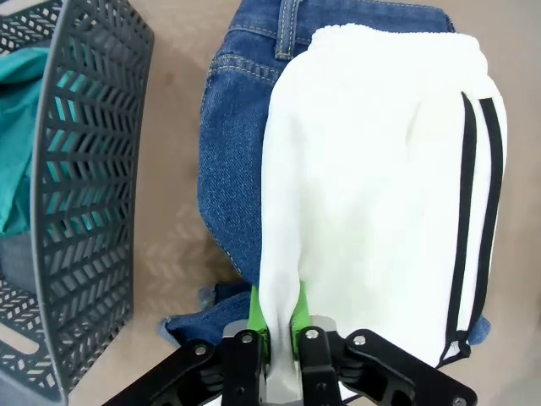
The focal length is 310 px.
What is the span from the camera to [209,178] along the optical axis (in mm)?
165

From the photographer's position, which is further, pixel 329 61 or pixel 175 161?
pixel 175 161

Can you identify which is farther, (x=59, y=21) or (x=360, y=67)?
(x=360, y=67)

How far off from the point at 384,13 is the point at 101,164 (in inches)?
8.89

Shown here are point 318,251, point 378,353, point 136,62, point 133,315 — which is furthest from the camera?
point 133,315

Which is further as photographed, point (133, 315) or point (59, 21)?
point (133, 315)

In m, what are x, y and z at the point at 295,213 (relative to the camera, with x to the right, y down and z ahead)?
(0.012, 0.004, 0.138)

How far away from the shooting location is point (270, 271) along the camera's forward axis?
0.130 m

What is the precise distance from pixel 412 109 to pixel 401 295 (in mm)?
114

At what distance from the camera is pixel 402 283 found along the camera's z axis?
17.0 centimetres

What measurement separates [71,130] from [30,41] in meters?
0.213

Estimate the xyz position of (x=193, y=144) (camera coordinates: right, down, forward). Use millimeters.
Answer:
(-61, -48, 237)

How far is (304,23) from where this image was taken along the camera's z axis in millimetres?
177

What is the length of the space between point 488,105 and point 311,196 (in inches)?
6.02

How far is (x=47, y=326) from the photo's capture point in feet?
0.417

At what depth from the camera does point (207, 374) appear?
88 mm

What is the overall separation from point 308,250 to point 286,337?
0.046m

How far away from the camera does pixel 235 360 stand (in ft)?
0.286

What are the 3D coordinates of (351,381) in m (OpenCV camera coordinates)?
(0.029, 0.063, 0.093)

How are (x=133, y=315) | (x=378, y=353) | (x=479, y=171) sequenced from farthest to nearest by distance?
(x=133, y=315) → (x=479, y=171) → (x=378, y=353)

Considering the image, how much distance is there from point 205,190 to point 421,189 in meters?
0.128

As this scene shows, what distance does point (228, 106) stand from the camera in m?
0.166

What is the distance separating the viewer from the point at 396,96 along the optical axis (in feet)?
0.540
